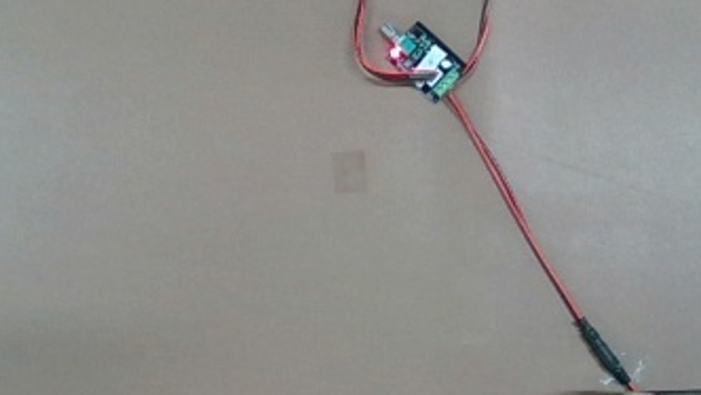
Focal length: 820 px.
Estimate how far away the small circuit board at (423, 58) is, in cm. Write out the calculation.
True size ≈ 6.6 cm
Edges: (388, 23), (453, 87)
Apparent size = √((453 - 388)² + (87 - 23)²) = 91 px
Distance = focal length · true size / apparent size = 820 · 6.6 / 91 = 59.5 cm
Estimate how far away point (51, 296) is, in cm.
59.0
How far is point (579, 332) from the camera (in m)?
0.607
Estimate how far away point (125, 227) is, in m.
0.589
